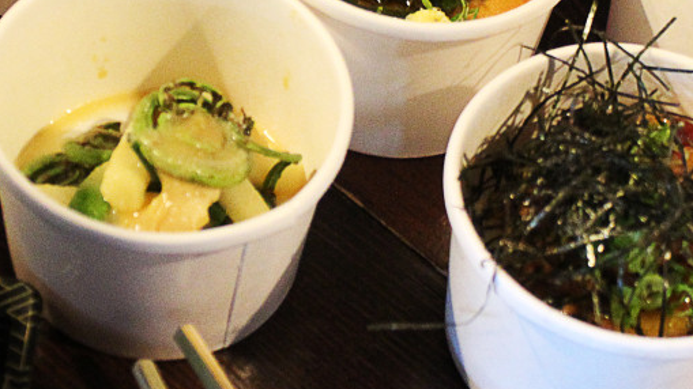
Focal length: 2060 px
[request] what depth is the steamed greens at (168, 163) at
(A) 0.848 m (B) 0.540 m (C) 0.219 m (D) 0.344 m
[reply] B
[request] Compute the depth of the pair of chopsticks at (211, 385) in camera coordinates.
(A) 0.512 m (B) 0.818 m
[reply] A
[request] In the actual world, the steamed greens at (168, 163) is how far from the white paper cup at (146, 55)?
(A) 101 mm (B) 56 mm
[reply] B
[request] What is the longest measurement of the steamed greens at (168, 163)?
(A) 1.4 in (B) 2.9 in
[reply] B
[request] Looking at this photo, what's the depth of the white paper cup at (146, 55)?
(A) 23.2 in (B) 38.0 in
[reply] A
